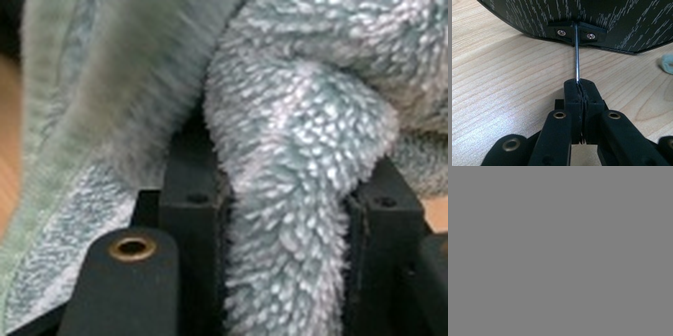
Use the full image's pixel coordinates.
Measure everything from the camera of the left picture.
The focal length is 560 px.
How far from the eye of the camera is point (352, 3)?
7.8 cm

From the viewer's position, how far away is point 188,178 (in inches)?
3.27

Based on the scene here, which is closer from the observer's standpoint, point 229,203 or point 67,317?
point 67,317

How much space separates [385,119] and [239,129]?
23 mm

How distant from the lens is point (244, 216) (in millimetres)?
81

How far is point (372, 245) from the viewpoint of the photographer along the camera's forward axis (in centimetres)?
7.7

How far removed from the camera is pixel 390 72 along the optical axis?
0.082 meters

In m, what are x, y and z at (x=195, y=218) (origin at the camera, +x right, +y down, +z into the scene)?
(-0.004, 0.007, 0.076)

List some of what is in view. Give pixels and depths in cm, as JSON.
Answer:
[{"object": "cloth", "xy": [295, 224], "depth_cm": 7.8}]

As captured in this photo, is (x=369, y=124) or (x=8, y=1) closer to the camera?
(x=369, y=124)

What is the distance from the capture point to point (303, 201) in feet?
0.259

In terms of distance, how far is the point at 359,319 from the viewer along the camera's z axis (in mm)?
80

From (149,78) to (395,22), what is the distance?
0.132ft

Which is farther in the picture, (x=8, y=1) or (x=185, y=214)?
(x=8, y=1)

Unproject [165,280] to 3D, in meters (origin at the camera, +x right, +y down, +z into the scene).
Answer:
(-0.007, 0.013, 0.066)

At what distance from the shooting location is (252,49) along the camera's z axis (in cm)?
8.6

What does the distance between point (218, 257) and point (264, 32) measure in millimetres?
34
